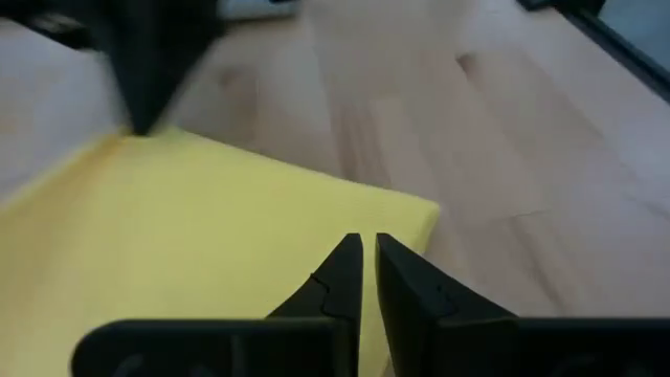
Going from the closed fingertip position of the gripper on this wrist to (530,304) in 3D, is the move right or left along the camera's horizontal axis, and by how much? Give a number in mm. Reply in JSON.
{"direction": "right", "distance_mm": 69}

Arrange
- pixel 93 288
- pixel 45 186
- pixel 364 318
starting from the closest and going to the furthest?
pixel 364 318 < pixel 93 288 < pixel 45 186

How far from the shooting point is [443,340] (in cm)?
5.6

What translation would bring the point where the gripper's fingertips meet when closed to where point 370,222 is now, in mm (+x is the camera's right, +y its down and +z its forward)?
(6, -4, 60)

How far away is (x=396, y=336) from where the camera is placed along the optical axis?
0.269ft

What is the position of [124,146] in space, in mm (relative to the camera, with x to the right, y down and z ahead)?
(-145, -31, 228)

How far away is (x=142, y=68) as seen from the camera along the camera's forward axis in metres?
0.176

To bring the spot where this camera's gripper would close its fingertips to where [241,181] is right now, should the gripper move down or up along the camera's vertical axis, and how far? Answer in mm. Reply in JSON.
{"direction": "up", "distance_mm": 25}

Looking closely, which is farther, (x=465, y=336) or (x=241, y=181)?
(x=241, y=181)

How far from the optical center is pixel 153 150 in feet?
0.722

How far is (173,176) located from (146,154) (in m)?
0.033

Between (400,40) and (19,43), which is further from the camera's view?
(19,43)

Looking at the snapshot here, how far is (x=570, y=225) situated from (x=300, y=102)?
0.569 feet

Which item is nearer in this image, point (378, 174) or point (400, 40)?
point (378, 174)

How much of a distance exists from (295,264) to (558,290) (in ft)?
0.373

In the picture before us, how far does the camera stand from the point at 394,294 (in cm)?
8.2

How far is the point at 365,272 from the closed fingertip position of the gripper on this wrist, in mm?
47

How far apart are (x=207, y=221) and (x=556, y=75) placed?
0.233 m

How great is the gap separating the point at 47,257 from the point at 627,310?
274 millimetres

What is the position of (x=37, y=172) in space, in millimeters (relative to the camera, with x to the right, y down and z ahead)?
(-204, -13, 227)

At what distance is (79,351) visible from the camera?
0.117 ft

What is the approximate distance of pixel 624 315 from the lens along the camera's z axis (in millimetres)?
131

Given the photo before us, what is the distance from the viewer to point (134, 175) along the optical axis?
0.208 m

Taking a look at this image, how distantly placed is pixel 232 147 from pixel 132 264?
0.087 meters

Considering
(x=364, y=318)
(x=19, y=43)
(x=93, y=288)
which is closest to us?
(x=364, y=318)

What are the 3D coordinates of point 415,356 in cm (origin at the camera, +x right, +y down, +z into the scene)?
(1.6, 3.4, 7.0)

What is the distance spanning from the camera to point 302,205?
18.0 cm
